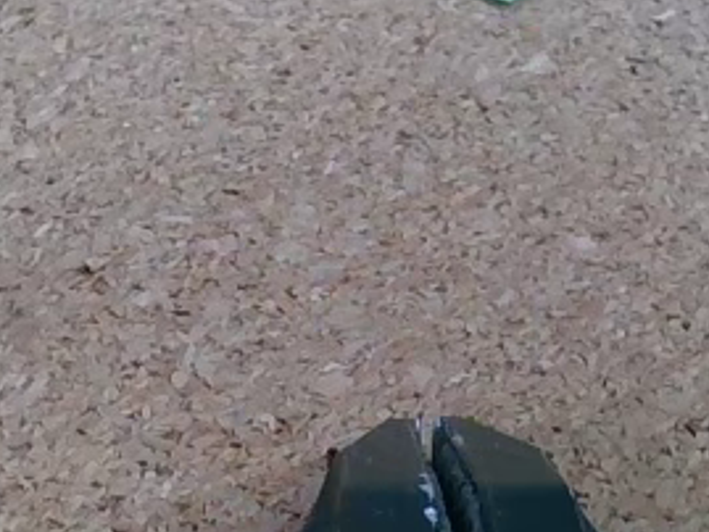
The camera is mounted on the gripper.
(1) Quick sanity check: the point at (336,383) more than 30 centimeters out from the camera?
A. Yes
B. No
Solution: B
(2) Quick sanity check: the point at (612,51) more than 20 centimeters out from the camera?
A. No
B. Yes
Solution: A
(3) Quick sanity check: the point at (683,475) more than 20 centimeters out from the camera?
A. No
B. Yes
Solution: A
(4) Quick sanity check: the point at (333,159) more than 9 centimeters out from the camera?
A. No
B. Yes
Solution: B
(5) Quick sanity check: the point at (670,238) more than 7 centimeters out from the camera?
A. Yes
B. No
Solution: A
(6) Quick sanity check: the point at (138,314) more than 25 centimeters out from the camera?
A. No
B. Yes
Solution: A
